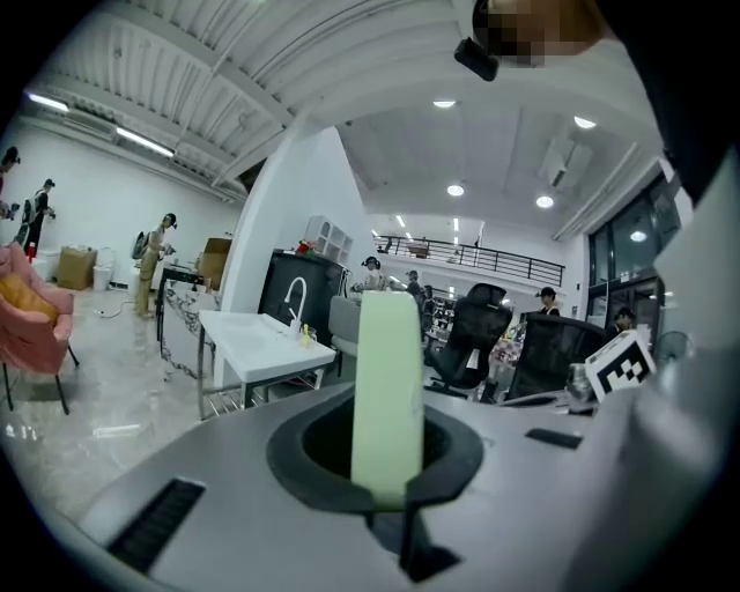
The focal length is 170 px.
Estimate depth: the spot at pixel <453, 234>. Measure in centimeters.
616 centimeters, roughly.

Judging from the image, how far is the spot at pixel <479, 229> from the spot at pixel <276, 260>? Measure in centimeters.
The distance is about 690 centimeters.

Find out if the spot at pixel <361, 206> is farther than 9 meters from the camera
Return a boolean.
false

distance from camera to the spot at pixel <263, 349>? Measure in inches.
It's about 26 inches away.

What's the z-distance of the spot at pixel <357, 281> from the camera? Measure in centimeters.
That's 430 centimeters.

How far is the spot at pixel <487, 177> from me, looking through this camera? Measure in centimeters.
Somewhere near 448 centimeters.

